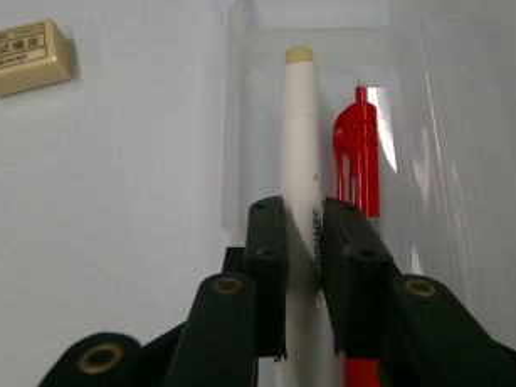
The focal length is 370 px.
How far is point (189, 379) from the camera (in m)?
0.047
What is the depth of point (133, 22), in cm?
16.2
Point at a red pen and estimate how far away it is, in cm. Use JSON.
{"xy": [355, 121], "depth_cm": 13.3}
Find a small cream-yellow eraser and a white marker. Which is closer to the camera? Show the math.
Small cream-yellow eraser: pixel (21, 59), depth ~ 14.3 cm
White marker: pixel (306, 381), depth ~ 8.0 cm
Compare the depths: 8.0 < 14.3
Closer: white marker
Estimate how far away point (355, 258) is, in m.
0.068
